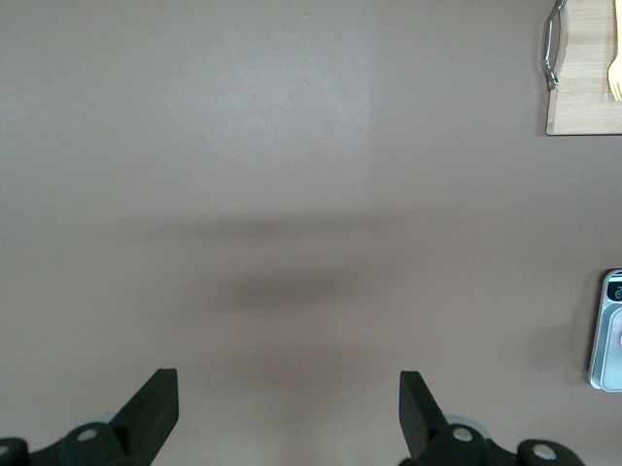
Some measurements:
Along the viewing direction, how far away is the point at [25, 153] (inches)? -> Approximately 19 inches.
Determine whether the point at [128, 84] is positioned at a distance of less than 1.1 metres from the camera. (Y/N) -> Y.
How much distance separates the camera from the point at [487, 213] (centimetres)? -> Approximately 54 centimetres.
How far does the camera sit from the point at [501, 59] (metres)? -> Approximately 0.50 metres.
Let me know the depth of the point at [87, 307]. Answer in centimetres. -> Approximately 53 centimetres.
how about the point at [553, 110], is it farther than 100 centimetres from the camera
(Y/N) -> N.
